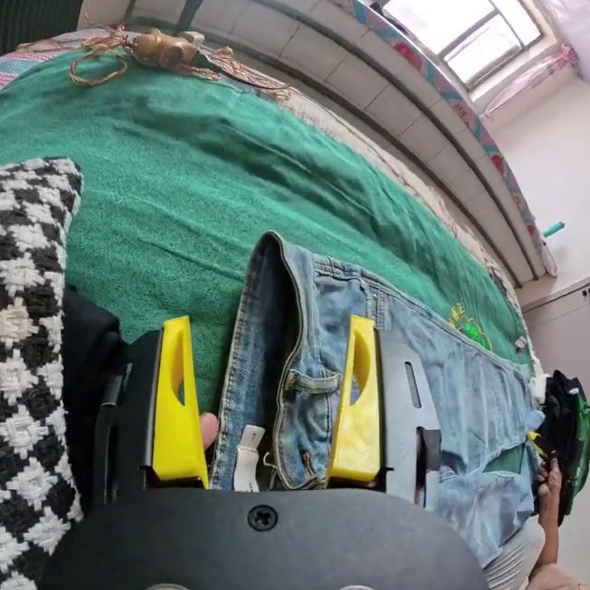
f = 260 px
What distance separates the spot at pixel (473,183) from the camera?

136.0 cm

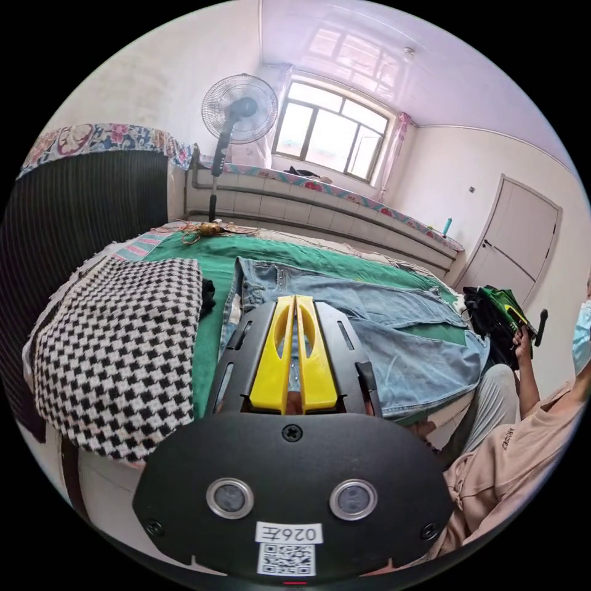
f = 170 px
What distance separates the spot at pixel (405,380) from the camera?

35.6 cm

